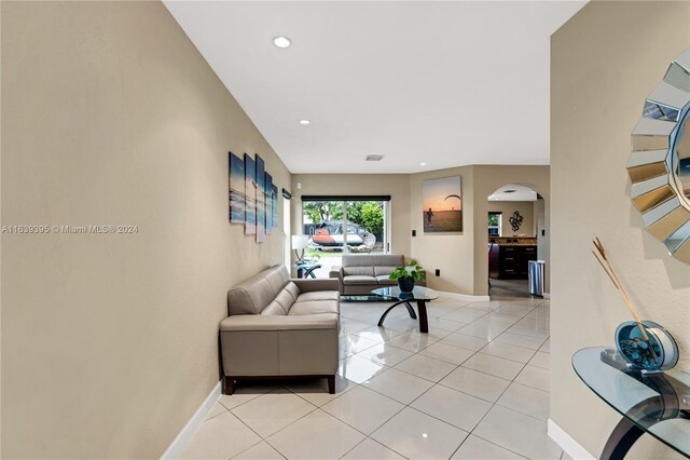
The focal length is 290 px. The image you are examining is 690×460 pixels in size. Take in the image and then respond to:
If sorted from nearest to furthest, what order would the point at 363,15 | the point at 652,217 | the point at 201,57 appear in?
the point at 652,217
the point at 363,15
the point at 201,57

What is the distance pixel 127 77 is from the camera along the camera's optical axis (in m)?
1.35

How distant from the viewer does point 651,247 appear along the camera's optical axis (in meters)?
1.28

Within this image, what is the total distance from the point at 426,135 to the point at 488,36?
2.01 meters

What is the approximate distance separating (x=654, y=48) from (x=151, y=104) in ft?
7.74

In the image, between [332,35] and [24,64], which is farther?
[332,35]

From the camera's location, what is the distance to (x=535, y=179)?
561 cm

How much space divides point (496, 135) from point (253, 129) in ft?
10.2

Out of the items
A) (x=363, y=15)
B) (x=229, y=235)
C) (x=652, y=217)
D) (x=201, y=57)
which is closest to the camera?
(x=652, y=217)

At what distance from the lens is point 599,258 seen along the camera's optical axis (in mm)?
1518

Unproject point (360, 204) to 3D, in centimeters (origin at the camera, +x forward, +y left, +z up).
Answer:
(665, -35, 57)

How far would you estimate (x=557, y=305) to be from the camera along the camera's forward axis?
1.81 m

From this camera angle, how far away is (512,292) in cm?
641

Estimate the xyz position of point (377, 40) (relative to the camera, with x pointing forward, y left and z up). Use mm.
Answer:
(1924, -216, 1242)

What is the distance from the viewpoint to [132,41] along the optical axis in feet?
4.54

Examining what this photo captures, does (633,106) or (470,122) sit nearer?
(633,106)

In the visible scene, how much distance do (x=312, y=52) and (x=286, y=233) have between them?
437cm

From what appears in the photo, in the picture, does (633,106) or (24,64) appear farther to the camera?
(633,106)

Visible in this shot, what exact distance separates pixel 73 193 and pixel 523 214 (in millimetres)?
11224

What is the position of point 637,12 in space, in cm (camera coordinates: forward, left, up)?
(133, -132, 98)

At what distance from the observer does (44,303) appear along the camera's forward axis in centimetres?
94

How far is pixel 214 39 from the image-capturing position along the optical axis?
193 cm

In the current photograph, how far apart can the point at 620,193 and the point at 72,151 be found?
2.33m
